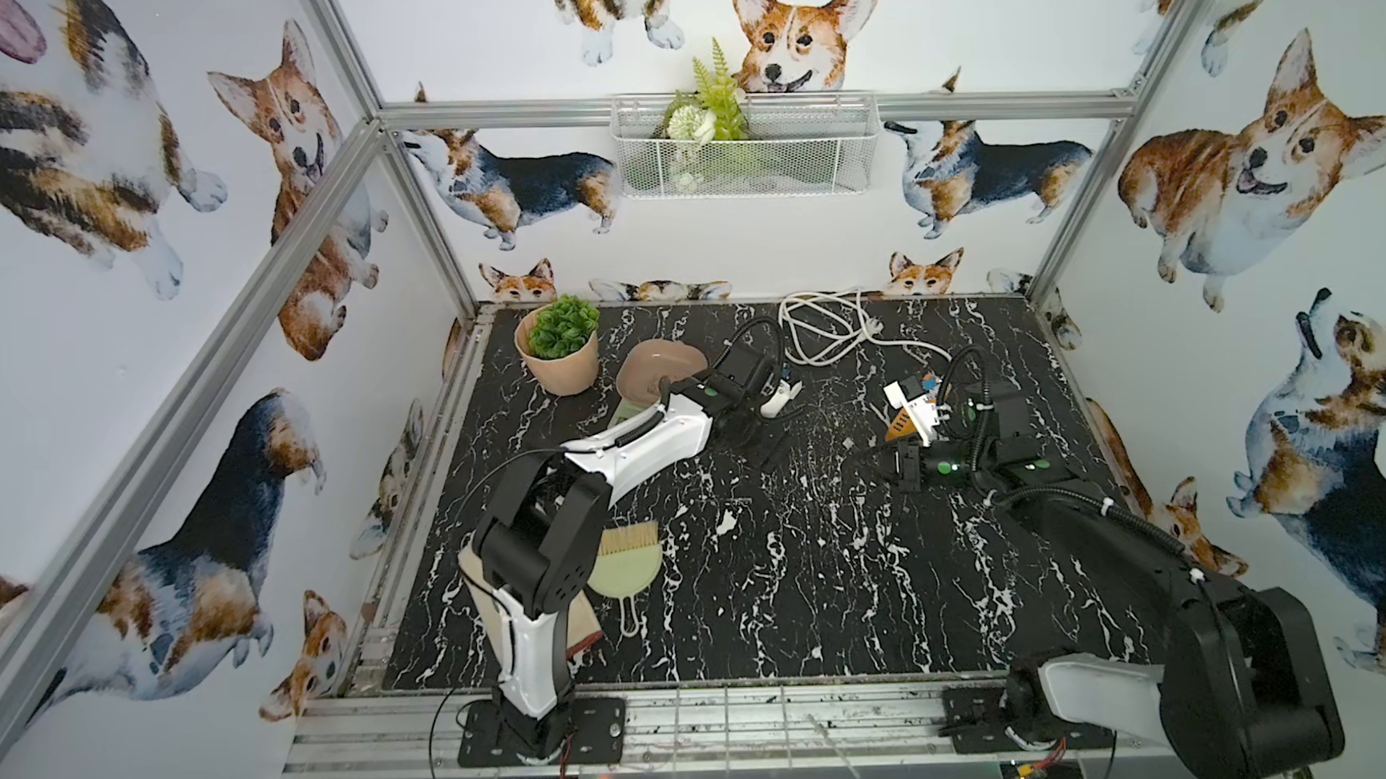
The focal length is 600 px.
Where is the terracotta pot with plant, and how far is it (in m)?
(558, 341), 1.021 m
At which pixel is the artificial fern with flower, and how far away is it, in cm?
(708, 119), 82.9 cm
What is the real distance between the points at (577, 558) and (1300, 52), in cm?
98.3
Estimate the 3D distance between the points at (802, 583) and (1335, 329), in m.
0.712
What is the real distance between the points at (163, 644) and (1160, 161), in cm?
139.5
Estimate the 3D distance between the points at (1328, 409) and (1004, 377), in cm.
46.5
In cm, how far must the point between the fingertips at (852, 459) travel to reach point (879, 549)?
18.4
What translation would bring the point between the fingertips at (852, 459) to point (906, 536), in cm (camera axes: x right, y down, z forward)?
10.4, 13.7, 10.4
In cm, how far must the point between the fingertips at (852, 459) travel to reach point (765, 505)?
20.2
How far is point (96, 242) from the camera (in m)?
0.519
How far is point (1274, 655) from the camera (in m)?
0.455
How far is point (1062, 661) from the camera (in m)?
0.646
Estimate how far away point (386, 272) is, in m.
0.954
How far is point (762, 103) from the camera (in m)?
0.935
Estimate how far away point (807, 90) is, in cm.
94.8
